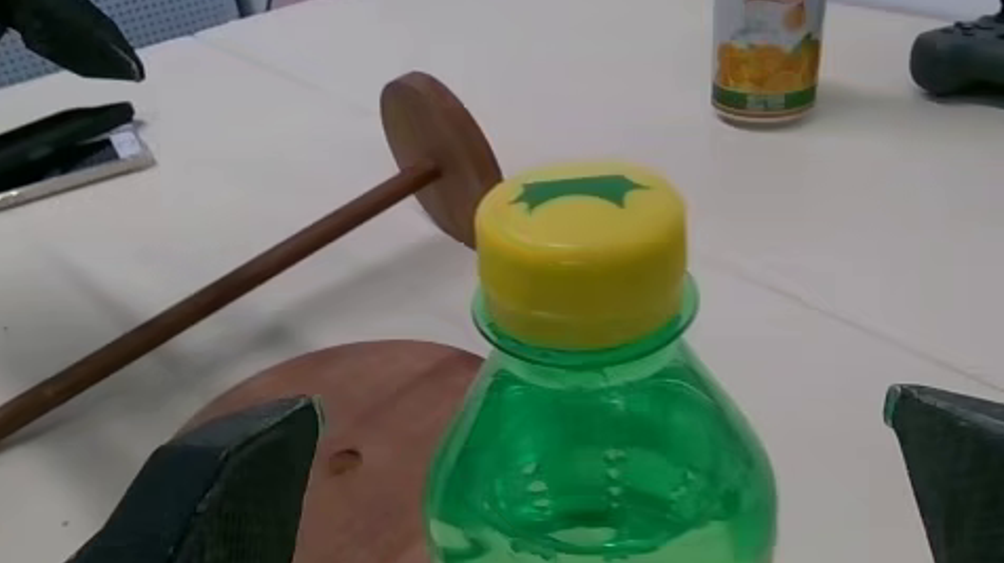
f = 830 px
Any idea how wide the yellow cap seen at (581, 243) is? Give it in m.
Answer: 0.028 m
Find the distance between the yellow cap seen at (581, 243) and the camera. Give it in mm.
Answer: 107 mm
